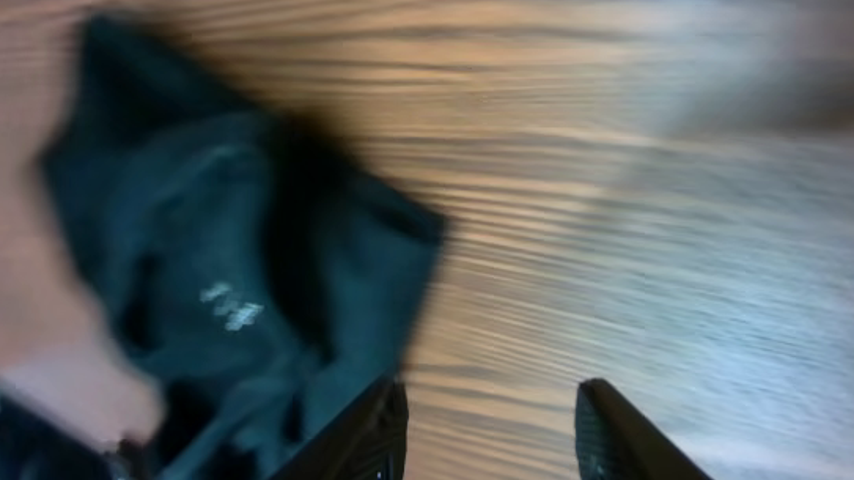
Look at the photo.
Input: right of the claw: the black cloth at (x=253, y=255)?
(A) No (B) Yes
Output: (A) No
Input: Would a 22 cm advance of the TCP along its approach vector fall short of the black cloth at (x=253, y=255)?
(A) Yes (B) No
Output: (B) No
